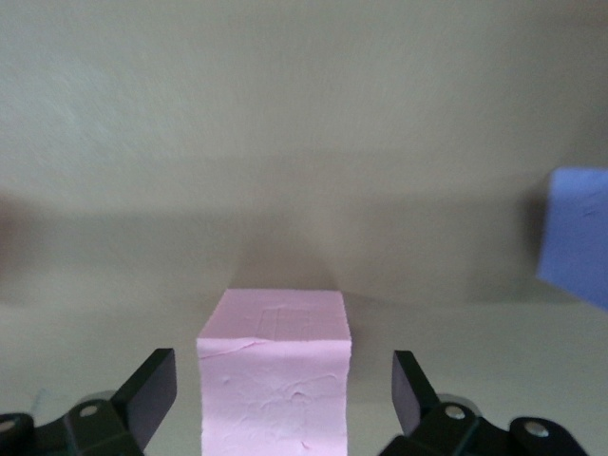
1. Estimate the real-world distance between the spot at pixel <225, 282> and the pink block at <275, 376>. Measure in mm. Number only.
72
2. Compare the depth of the spot at pixel <391, 170> and the pink block at <275, 376>; which is closer to the camera?
pink block at <275, 376>
3. Find the distance between the spot at pixel <254, 340> and the camera. Measure in mm. Number only.
144
4. The spot at pixel <225, 282> farther than the spot at pixel <306, 330> by? Measure in mm. Number only.
49
5. Between the spot at pixel <292, 370> and the spot at pixel <354, 303>, what's closest to the camera?
spot at pixel <292, 370>
6. Would you say the spot at pixel <70, 395> lies more than 400 millimeters from where the camera is?
no
7. Distance from the spot at pixel <306, 330> to the spot at pixel <254, 340>? Measure in mm. Number only.
23
